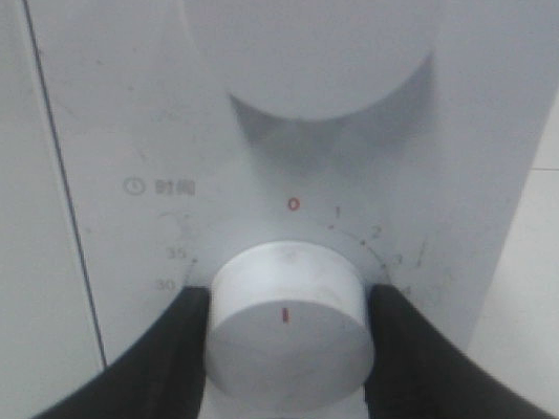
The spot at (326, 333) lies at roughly 10.7 cm from the camera.
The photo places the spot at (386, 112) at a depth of 9.7 cm.
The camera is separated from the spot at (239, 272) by 11.2 cm.
